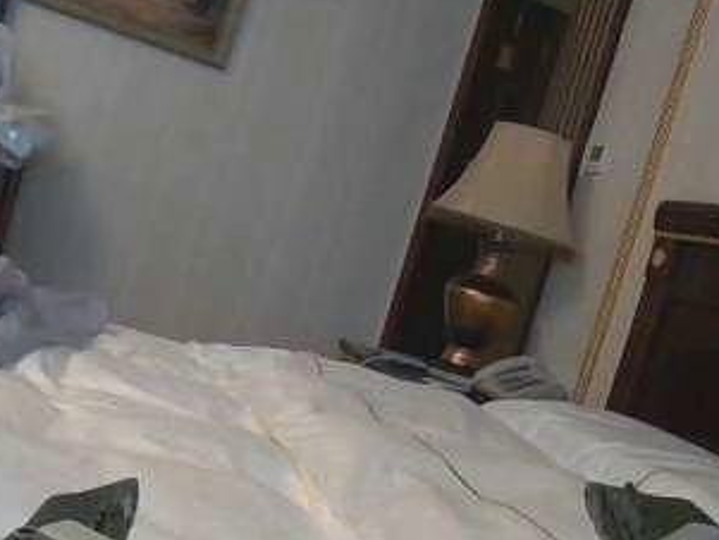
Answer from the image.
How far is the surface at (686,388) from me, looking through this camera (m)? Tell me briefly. Roughly 2.10 metres from the viewpoint.
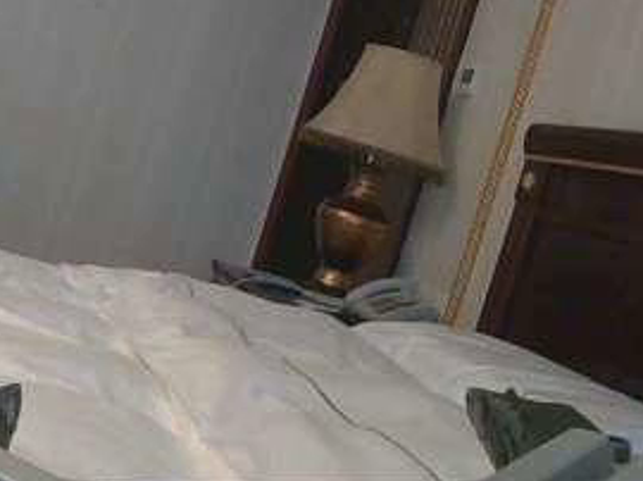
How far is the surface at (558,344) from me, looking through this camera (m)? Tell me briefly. Roughly 2.14 metres from the viewpoint.
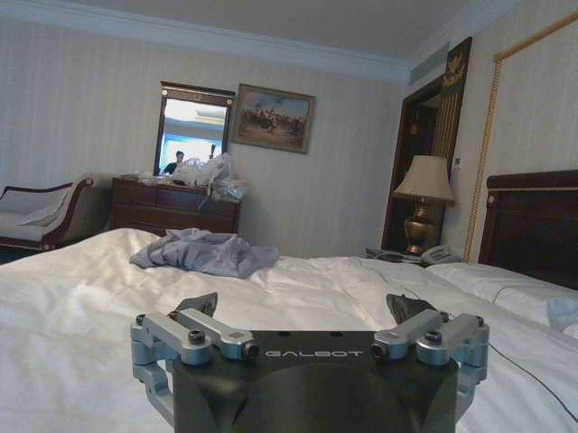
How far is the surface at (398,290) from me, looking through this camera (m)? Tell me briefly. Roughly 1.10 metres from the viewpoint.
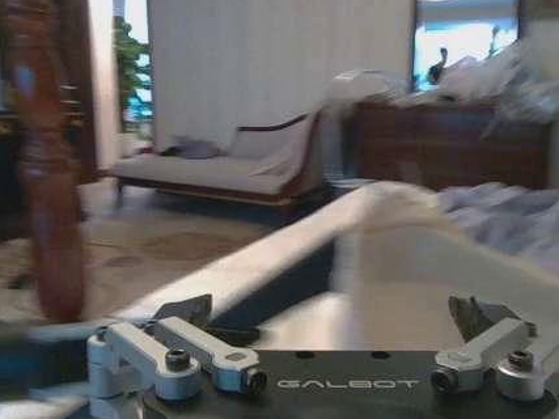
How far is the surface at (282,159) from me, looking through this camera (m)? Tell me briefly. Roughly 3.38 metres from the viewpoint.
